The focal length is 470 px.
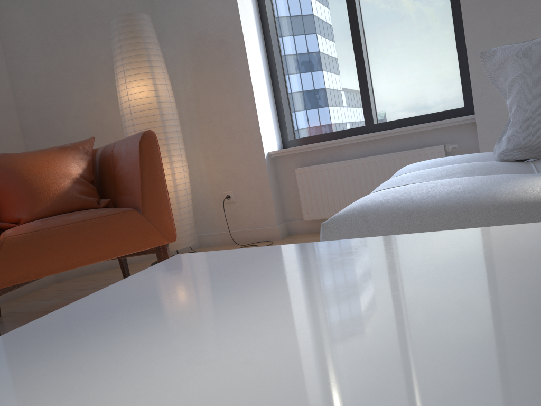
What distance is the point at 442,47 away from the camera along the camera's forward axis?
3019mm

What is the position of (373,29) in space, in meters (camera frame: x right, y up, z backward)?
(0.70, 1.17, -3.17)

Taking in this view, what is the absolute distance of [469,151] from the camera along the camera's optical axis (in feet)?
9.08

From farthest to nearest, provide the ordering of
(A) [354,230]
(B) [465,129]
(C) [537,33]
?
(B) [465,129] > (C) [537,33] > (A) [354,230]

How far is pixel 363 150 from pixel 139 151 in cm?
149

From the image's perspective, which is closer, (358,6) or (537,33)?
(537,33)

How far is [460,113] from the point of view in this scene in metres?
2.93

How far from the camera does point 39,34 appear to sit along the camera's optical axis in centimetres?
304

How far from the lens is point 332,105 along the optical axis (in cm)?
337

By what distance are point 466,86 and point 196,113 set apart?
1780 millimetres

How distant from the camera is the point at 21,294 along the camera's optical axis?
9.42ft

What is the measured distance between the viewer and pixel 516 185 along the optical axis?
3.38 feet

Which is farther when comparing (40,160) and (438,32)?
(438,32)

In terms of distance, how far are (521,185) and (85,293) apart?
2.33 meters

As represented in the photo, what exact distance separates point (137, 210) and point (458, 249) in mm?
1840

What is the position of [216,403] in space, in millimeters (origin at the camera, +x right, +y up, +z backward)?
(-33, -121, -283)

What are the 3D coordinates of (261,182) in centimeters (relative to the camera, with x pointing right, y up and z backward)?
(-6, 14, -318)

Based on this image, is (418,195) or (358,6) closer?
(418,195)

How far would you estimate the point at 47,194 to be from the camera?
2.16m

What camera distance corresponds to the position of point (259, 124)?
3114 mm

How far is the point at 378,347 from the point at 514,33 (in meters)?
2.64

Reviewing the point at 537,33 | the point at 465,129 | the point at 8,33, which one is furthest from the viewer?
the point at 8,33

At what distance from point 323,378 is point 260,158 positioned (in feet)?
9.49
